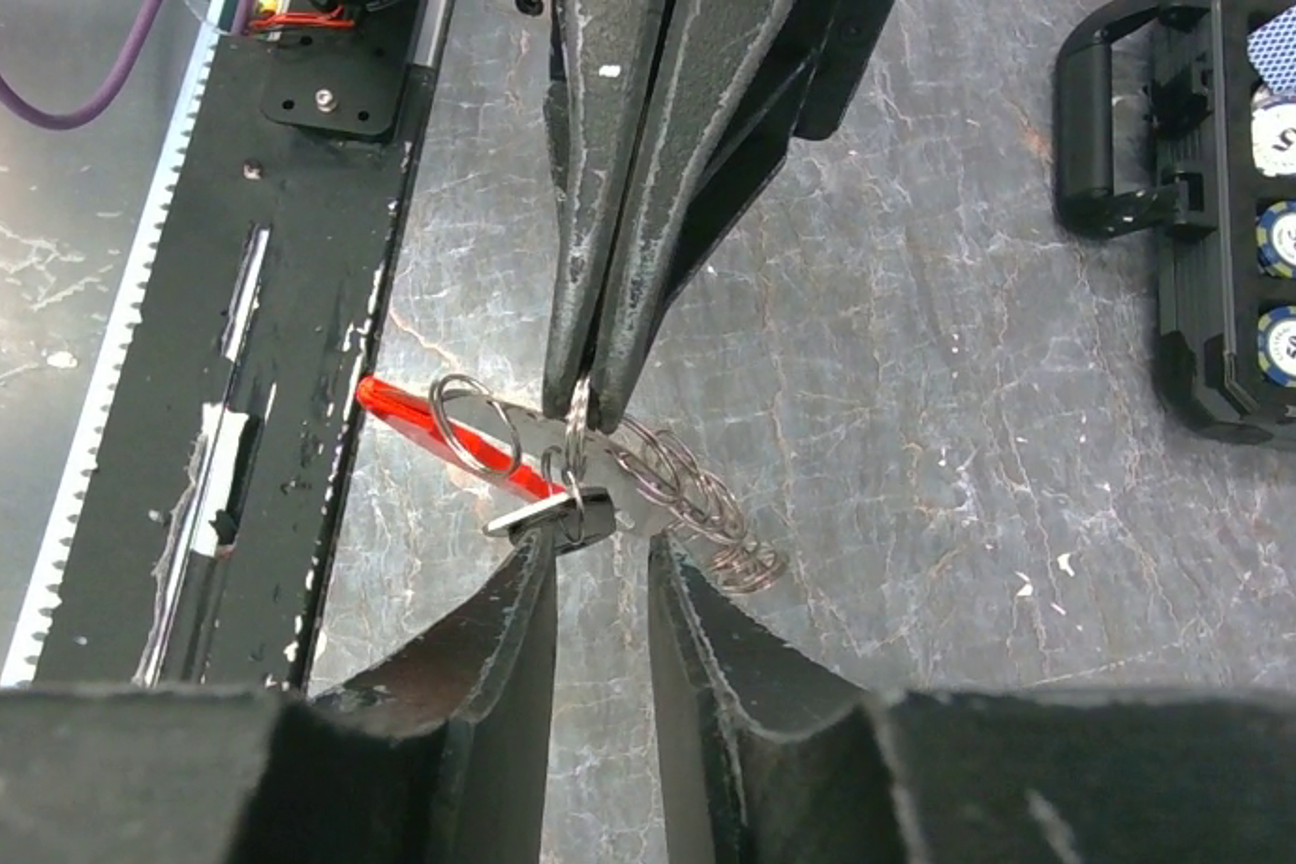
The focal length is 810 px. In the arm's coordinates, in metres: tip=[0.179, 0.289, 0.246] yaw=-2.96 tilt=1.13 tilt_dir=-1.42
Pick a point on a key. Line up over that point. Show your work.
Key: pixel (583, 521)
Spot straight below the gripper: (577, 611)
Error right in the picture ≈ -0.003 m
Error up in the picture ≈ 0.006 m
Picture right, in the arm's axes = (cos(yaw), sin(yaw)) = (cos(-2.96), sin(-2.96)) = (-0.984, -0.181)
Picture up, in the arm's axes = (-sin(yaw), cos(yaw)) = (0.181, -0.984)
Move = error right × picture right + error up × picture up = -0.003 × (-0.984, -0.181) + 0.006 × (0.181, -0.984) = (0.004, -0.005) m
New position = tip + move = (0.179, 0.289) + (0.004, -0.005) = (0.183, 0.284) m
Distance to move = √(0.004² + (-0.005)²) = 0.006 m
Lined up before the move (within 0.02 m)? 0.006 < 0.02, so yes
